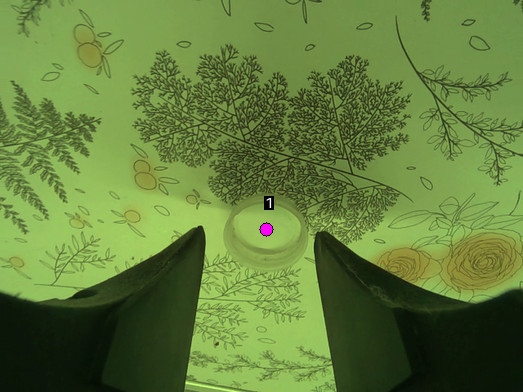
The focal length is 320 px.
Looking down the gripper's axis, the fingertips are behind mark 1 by 0.013 m.
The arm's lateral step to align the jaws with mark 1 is 0.004 m right.
